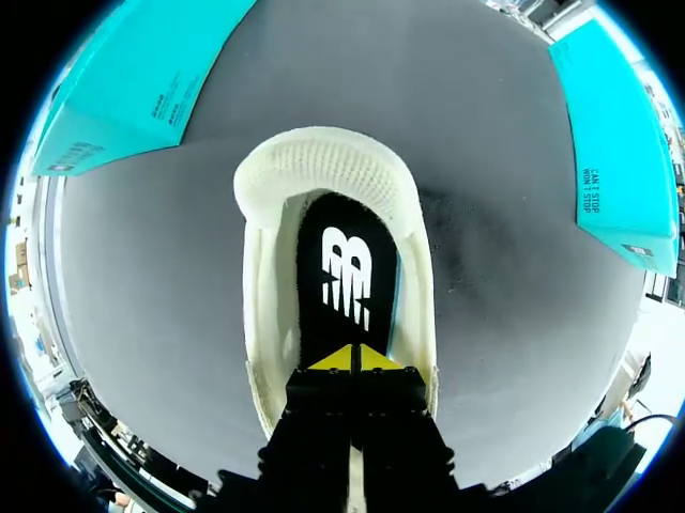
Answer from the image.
Query: How far is the black insole at pixel <344, 274> from me, looking through this camera?
Result: Maybe 4.6 inches.
Query: Quick one: depth of the spot at <313, 106>?
Result: 5.5 inches or so.
Query: Estimate the true distance between the black insole at pixel <344, 274> and the spot at <358, 291>.
Result: They're about 0.5 inches apart.
Query: The spot at <352, 264> vs the spot at <507, 182>: is the first one farther from the camera? Return a boolean.
Result: False
Query: Depth-wise, the spot at <250, 301> or the spot at <353, 253>: which comes first?
Result: Closer: the spot at <250, 301>
Query: Measure the straight-line distance from the spot at <313, 106> to the spot at <353, 253>.
Result: About 4.8 inches.
